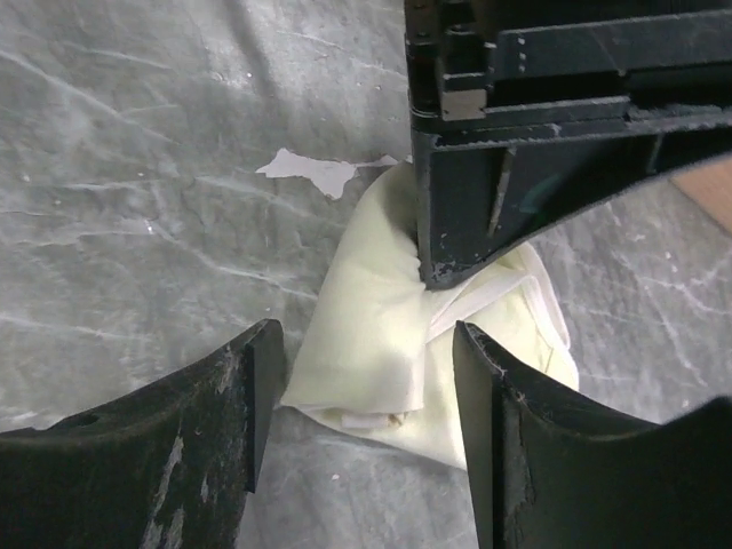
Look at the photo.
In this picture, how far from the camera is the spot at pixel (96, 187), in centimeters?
The spot at pixel (96, 187) sits about 15.0 centimeters away.

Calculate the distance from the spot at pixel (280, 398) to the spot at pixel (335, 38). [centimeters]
About 14.0 centimeters, straight-line.

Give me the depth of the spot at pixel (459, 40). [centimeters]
It's about 10.2 centimeters away.

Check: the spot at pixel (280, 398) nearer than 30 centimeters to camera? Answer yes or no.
yes

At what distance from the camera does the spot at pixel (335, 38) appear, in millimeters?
Roughly 198 millimeters.

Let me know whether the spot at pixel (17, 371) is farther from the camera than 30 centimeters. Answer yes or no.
no

